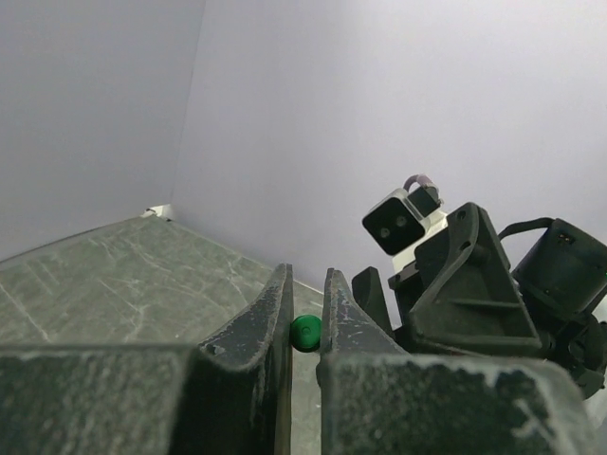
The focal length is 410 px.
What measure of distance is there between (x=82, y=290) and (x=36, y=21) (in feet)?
1.202

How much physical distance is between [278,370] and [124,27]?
73.9cm

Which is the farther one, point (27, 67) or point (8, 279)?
point (8, 279)

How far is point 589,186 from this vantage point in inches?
24.14

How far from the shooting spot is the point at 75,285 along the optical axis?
631 millimetres

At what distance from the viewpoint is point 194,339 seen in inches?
23.40

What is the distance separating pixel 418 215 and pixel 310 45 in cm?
51.9

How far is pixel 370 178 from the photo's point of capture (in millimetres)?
752

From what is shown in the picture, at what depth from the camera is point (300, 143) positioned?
78.5 cm

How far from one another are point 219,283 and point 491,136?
0.526m

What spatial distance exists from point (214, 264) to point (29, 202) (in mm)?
304

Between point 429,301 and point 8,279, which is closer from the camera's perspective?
point 429,301

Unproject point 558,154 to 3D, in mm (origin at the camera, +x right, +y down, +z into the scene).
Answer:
(404, -117, 618)

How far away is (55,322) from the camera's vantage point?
55.7 cm

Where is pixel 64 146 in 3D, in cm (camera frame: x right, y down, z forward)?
(-36.8, -12.5, 65.4)

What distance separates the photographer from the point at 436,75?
2.153 feet

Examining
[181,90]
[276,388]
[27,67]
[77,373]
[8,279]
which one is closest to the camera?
[77,373]

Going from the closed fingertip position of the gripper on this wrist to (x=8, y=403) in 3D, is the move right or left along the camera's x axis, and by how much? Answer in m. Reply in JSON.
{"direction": "left", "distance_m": 0.028}

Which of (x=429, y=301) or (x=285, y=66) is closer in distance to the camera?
(x=429, y=301)

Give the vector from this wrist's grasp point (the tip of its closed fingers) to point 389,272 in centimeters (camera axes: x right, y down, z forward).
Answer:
(16.3, 6.9, 63.7)

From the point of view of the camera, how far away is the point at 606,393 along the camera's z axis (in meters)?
0.401

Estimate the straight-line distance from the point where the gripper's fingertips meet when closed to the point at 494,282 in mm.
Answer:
132

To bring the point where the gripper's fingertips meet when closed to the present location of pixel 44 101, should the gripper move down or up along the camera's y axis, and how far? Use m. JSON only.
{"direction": "up", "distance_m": 0.194}

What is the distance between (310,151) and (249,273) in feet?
0.851

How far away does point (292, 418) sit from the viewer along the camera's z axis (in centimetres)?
8.3

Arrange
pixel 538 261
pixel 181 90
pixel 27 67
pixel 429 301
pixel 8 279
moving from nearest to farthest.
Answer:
pixel 429 301 → pixel 538 261 → pixel 27 67 → pixel 8 279 → pixel 181 90

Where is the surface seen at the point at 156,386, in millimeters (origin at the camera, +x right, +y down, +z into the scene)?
(-12, 13, 33)
